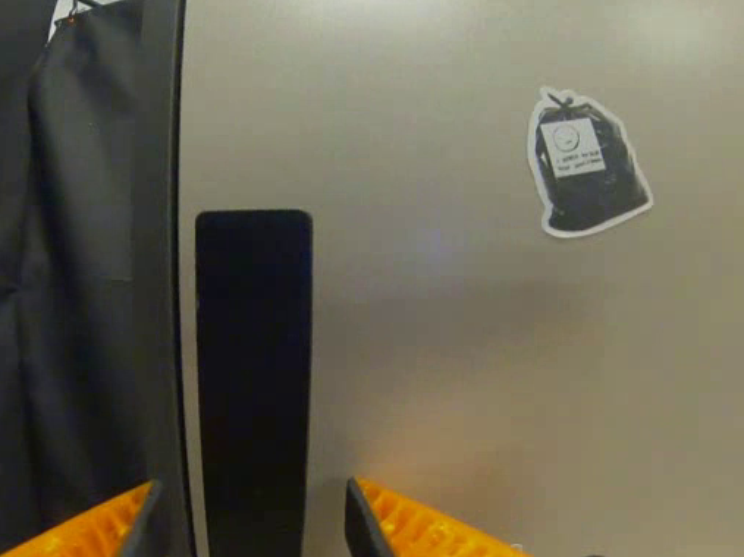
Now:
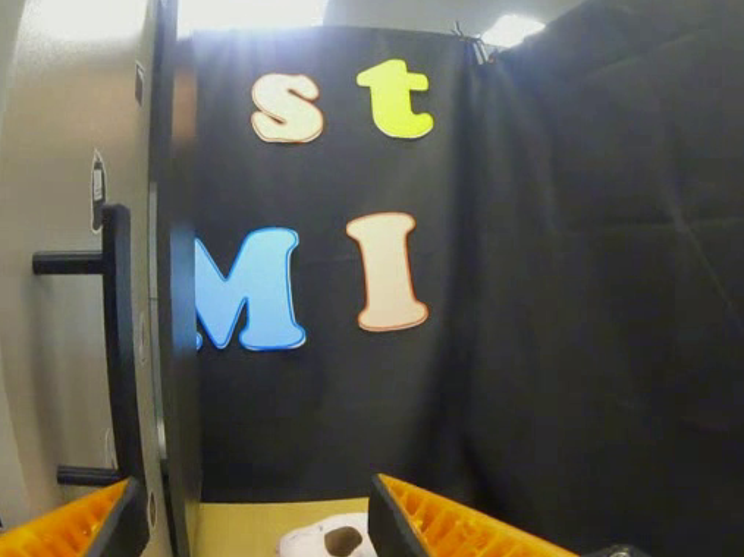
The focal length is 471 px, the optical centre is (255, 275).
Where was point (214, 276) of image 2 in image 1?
hidden
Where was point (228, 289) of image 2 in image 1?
hidden
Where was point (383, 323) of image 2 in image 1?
hidden
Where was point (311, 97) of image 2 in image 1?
hidden
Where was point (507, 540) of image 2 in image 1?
on the gripper
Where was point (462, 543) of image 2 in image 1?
on the gripper
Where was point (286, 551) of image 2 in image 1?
out of view
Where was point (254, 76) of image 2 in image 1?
hidden
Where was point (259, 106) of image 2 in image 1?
hidden
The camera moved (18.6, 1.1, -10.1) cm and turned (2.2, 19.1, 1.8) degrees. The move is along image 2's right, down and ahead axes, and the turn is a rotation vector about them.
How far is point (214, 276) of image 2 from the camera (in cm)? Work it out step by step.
Match in image 1: hidden, so can't triangulate
Estimated depth ~ 96.5 cm
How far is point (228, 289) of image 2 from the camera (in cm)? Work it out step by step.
Match in image 1: hidden, so can't triangulate
Estimated depth ~ 96.1 cm
